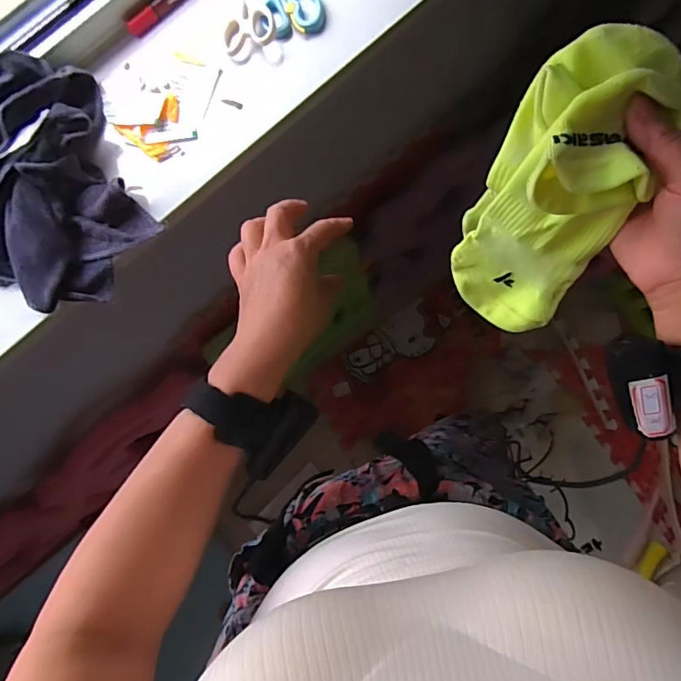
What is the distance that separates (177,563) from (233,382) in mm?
125

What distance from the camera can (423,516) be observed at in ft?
1.138

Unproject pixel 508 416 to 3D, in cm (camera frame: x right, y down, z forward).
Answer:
(46.8, 20.9, 133.0)

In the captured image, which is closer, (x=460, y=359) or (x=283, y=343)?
(x=283, y=343)

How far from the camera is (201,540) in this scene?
1.168ft

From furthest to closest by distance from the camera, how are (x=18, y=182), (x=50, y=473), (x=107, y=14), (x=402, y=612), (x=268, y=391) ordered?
1. (x=50, y=473)
2. (x=107, y=14)
3. (x=18, y=182)
4. (x=268, y=391)
5. (x=402, y=612)

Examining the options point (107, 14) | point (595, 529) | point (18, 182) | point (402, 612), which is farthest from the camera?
point (595, 529)

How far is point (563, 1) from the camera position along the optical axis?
740 millimetres

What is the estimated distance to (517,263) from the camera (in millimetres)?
369

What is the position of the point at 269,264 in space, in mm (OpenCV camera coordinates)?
(-55, -61, 397)

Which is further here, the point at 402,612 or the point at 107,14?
the point at 107,14

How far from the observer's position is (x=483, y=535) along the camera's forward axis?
12.09 inches

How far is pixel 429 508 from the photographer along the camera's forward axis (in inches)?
14.24

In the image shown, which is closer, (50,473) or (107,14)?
(107,14)

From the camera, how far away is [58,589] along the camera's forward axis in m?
0.319

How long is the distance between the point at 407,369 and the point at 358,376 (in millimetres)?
137

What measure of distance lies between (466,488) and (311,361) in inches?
37.67

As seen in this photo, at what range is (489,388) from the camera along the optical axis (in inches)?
53.04

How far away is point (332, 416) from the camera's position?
139.0 cm

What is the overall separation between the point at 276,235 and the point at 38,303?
0.229m

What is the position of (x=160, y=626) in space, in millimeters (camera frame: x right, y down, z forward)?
(-114, 184, 328)

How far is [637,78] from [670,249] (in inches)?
4.11

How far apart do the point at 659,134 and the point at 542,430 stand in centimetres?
118.1
